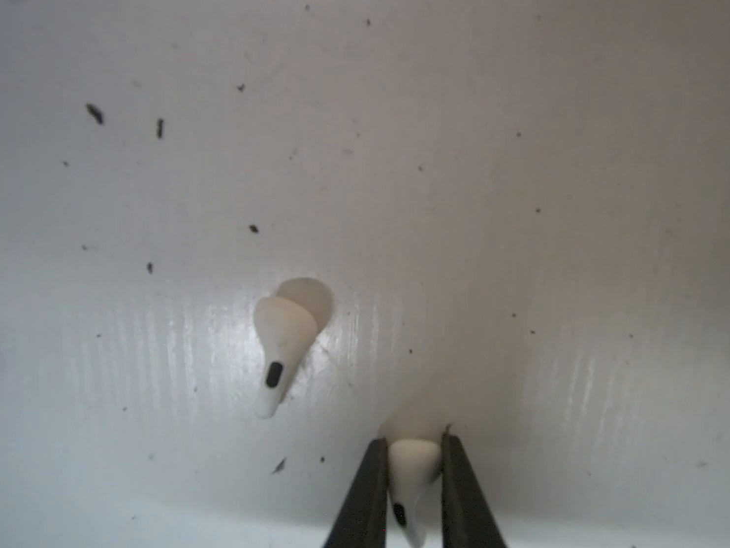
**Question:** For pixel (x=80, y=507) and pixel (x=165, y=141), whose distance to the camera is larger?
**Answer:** Pixel (x=80, y=507) is further away.

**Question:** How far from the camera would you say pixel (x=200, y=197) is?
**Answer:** Roughly 9.0 centimeters.

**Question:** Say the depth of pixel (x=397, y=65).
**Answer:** Roughly 7.7 centimeters from the viewpoint.

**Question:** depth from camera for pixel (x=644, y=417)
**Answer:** Somewhere near 8.4 centimeters.

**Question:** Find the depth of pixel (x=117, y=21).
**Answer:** 8.4 centimeters.

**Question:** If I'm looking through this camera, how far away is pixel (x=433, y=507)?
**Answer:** The depth is 6.6 centimeters.

